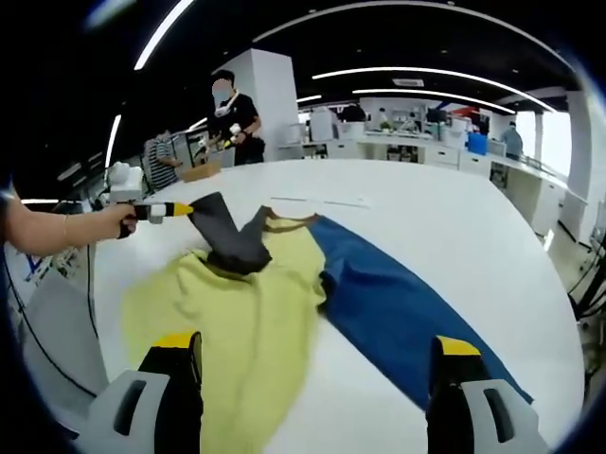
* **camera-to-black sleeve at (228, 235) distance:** 0.32 m
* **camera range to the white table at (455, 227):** 0.32 m
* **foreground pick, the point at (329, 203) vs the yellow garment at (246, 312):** the yellow garment at (246, 312)
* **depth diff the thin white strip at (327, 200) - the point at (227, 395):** 0.36 m
